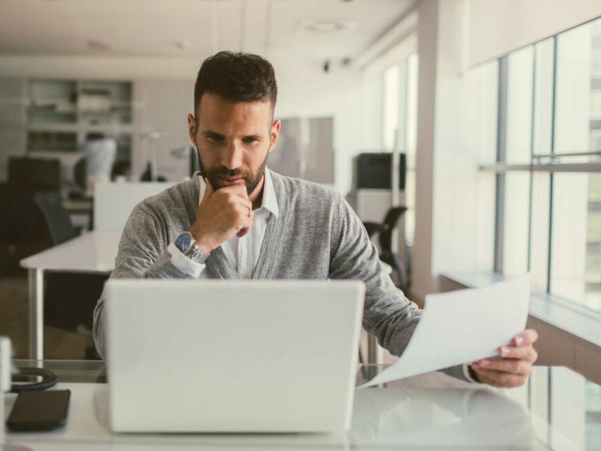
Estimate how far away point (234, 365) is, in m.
0.76
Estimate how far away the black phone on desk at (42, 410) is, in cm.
91.3
